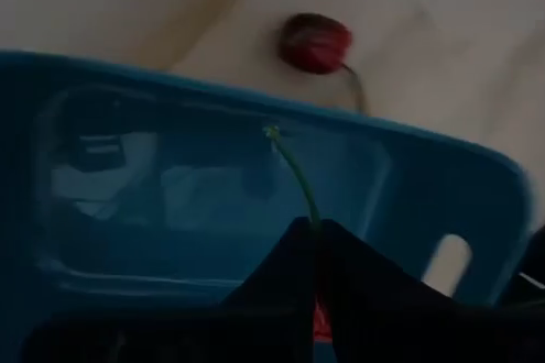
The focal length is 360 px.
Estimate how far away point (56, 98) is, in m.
0.108
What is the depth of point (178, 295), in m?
0.145
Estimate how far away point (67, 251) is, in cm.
12.8
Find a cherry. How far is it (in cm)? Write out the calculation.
Position in the image: (315, 42)
Edges: (303, 70), (323, 15)
Span in the image = sqrt((323 - 303)^2 + (70 - 15)^2) = 59 px
Real span ≈ 1.8 cm
Distance = focal length * real span / span in the image = 360 * 1.8 / 59 = 11.0 cm
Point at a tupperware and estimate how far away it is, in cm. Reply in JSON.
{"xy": [181, 196], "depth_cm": 13.3}
